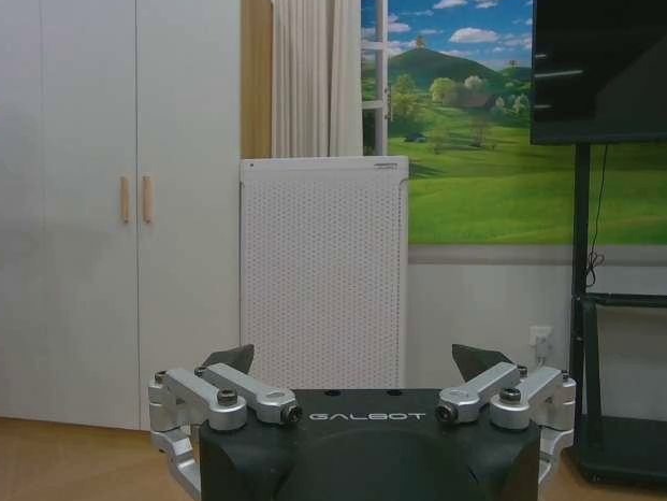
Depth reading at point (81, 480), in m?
Around 1.36 meters.

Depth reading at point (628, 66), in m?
Around 1.46 meters.

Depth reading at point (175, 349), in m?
Around 1.52 meters.

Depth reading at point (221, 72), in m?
Around 1.45 meters.

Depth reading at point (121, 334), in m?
Around 1.55 meters.

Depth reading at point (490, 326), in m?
Around 1.81 meters.

